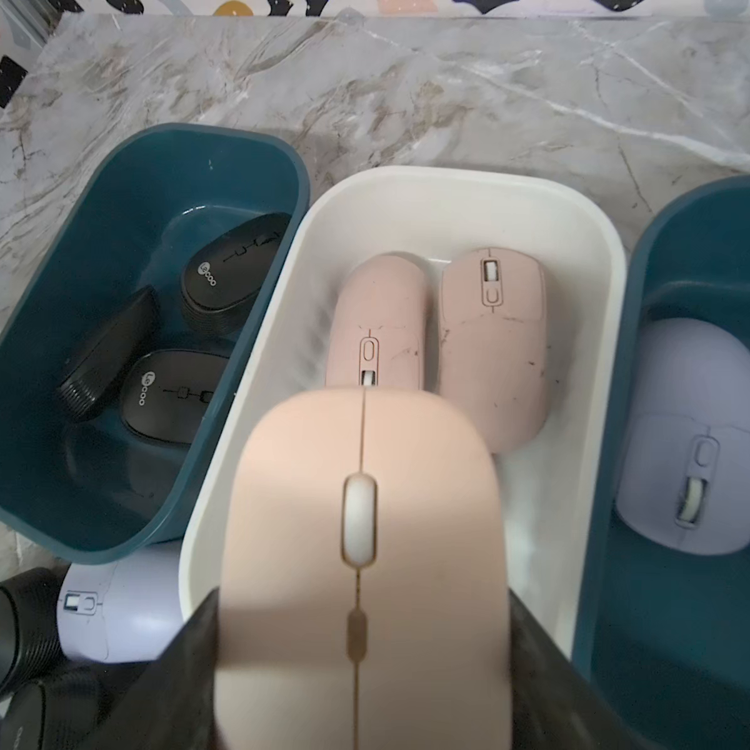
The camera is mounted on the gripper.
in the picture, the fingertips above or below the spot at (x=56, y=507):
below
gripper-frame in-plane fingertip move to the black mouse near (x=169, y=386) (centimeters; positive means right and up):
-12.0, -3.4
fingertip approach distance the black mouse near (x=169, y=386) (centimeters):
16.3
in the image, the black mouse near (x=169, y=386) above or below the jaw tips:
above
